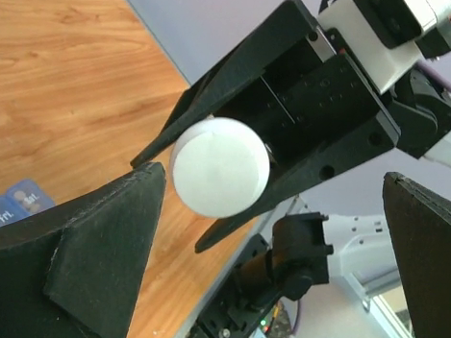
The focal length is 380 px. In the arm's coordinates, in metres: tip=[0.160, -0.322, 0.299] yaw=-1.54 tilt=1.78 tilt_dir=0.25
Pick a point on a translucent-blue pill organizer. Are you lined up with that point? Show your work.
Translucent-blue pill organizer: pixel (8, 207)
Going straight down, the gripper lands at: (214, 218)
Offset right in the image ≈ -0.060 m
Offset up in the image ≈ 0.117 m
Image right, in the arm's axes = (cos(yaw), sin(yaw)) = (cos(-1.54), sin(-1.54)) = (0.031, -1.000)
Image up, in the arm's axes = (-sin(yaw), cos(yaw)) = (1.000, 0.031)
Move = offset right * image right + offset up * image up = -0.060 * (0.031, -1.000) + 0.117 * (1.000, 0.031) = (0.115, 0.064) m
Target = tip + move = (0.160, -0.322) + (0.115, 0.064) = (0.275, -0.258) m
Distance to move = sqrt(0.115^2 + 0.064^2) = 0.132 m
Lined up (within 0.02 m)? 0.132 >= 0.02, so no
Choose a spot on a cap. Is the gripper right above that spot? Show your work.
Cap: pixel (220, 166)
Going straight down, the gripper lands at: (214, 218)
Offset right in the image ≈ -0.012 m
Offset up in the image ≈ 0.013 m
Image right, in the arm's axes = (cos(yaw), sin(yaw)) = (cos(-1.54), sin(-1.54)) = (0.031, -1.000)
Image up, in the arm's axes = (-sin(yaw), cos(yaw)) = (1.000, 0.031)
Move = offset right * image right + offset up * image up = -0.012 * (0.031, -1.000) + 0.013 * (1.000, 0.031) = (0.013, 0.012) m
Target = tip + move = (0.160, -0.322) + (0.013, 0.012) = (0.173, -0.310) m
Distance to move = sqrt(0.013^2 + 0.012^2) = 0.018 m
Lined up (within 0.02 m)? 0.018 < 0.02, so yes
